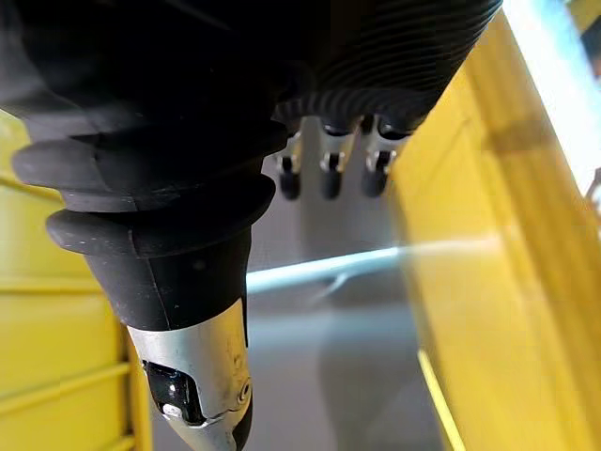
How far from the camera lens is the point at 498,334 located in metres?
0.21

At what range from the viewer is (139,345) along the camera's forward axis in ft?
0.28

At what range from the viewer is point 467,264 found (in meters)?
0.17

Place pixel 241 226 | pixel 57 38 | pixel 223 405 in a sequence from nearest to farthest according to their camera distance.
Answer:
1. pixel 57 38
2. pixel 241 226
3. pixel 223 405

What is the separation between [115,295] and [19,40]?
0.06 metres

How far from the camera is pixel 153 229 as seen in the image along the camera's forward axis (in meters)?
0.06

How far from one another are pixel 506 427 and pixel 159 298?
0.26 metres

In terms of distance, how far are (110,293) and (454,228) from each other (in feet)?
0.60

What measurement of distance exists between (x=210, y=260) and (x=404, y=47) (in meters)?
0.07

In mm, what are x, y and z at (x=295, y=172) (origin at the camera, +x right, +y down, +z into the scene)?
(1, -39, 169)

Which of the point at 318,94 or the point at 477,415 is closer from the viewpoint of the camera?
the point at 318,94

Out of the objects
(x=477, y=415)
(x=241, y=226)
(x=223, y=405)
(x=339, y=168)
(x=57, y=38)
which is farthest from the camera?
(x=477, y=415)

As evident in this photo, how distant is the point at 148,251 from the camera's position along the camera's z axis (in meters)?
0.06

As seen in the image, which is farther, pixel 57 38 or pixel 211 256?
pixel 211 256

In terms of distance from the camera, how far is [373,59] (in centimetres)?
7.3

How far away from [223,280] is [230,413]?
55 mm

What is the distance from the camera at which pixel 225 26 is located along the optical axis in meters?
0.04

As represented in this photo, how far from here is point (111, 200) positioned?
58mm

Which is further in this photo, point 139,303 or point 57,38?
point 139,303

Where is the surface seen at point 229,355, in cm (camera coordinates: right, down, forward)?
(-2.1, 3.8, 9.2)

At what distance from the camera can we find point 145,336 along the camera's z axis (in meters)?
0.08

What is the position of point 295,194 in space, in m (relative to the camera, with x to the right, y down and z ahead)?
(0.001, -0.027, 0.182)

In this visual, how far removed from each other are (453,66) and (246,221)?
0.223ft
